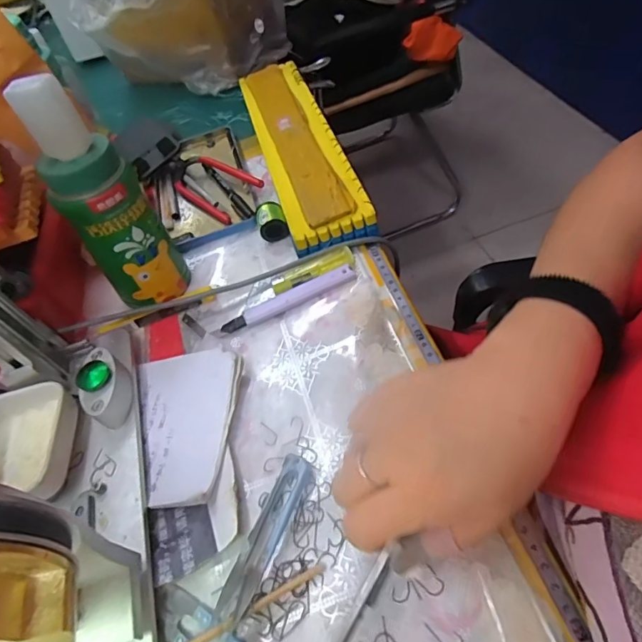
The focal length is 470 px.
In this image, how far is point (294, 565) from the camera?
11.64 inches

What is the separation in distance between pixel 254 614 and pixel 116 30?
26.57 inches

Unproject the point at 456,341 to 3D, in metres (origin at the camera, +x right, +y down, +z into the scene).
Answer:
(0.138, 0.020, 0.476)

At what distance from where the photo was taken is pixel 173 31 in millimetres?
610

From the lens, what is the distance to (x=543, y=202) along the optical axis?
1402mm

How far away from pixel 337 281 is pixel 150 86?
1.736 feet

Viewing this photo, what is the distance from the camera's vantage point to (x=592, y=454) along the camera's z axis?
0.807 ft

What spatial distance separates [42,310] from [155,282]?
89 millimetres

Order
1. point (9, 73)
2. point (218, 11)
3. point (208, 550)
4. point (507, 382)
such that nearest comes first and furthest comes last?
1. point (507, 382)
2. point (208, 550)
3. point (9, 73)
4. point (218, 11)

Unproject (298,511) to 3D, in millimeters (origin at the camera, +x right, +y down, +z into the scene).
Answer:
(-14, 123, 313)

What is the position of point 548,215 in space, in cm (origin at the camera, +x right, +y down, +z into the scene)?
(67.8, -31.4, 137.5)

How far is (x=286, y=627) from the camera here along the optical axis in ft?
0.909

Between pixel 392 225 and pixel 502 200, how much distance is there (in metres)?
0.342

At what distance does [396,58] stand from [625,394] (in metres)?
1.020

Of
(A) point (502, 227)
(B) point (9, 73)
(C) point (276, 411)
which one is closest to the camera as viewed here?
(C) point (276, 411)

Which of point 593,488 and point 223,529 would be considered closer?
point 593,488

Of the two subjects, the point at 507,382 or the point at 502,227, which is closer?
the point at 507,382

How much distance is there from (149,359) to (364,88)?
925 millimetres

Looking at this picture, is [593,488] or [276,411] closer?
[593,488]

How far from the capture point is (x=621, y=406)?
9.34 inches

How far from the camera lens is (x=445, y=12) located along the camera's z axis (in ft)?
3.103

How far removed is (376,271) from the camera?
41.9 centimetres

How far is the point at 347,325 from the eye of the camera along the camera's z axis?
0.385 m
